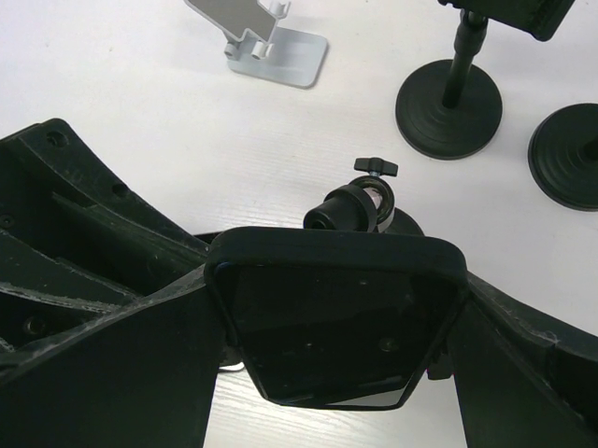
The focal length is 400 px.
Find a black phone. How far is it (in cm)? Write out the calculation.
Position in the image: (324, 327)
Edges: (223, 315), (452, 324)
Apparent size = sqrt((452 - 223)^2 + (324 - 315)^2) = 229 px
True size ≈ 6.8 cm
Depth = focal length * true size / apparent size = 400 * 6.8 / 229 = 11.9 cm
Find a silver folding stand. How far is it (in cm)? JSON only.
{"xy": [263, 36], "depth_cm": 41.9}
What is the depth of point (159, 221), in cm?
17.6
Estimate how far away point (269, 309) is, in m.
0.117
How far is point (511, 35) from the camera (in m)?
0.449
